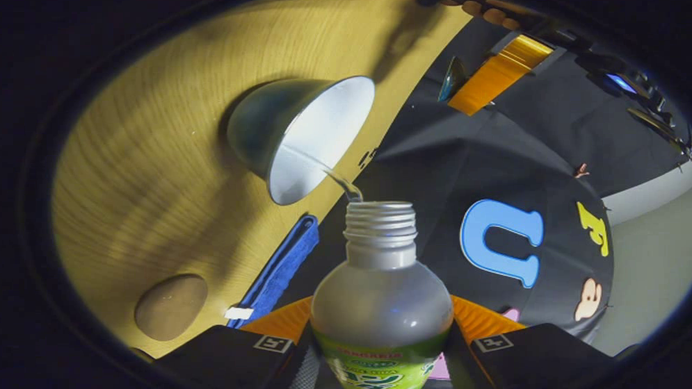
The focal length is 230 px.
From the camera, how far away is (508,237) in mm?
509

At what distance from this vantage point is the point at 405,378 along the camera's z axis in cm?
7.3

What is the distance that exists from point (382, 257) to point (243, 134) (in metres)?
0.082

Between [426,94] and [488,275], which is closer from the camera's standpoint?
[488,275]

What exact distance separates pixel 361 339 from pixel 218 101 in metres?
0.132

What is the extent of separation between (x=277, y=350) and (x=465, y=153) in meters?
0.679

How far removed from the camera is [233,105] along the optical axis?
9.4 cm

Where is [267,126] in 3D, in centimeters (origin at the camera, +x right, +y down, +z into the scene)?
(-3.1, -3.0, 7.7)

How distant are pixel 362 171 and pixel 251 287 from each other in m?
0.471

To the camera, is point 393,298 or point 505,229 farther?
point 505,229

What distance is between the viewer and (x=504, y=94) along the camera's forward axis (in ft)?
1.610

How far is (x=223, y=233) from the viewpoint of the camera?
165 millimetres

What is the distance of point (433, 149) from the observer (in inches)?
23.73

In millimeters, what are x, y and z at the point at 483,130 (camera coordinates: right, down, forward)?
(410, -237, 558)

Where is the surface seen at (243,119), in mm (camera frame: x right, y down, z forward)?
(-45, -37, 83)

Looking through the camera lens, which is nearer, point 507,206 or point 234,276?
point 234,276

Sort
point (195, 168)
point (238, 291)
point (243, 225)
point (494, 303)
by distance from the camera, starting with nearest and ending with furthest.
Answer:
point (195, 168) → point (243, 225) → point (238, 291) → point (494, 303)

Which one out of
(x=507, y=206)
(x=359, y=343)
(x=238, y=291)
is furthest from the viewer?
(x=507, y=206)

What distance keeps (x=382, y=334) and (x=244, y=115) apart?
116mm

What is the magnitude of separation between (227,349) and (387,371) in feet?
0.240

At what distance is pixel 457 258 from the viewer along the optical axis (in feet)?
1.733

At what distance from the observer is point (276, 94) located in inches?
3.19

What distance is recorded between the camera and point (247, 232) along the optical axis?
21.5 centimetres
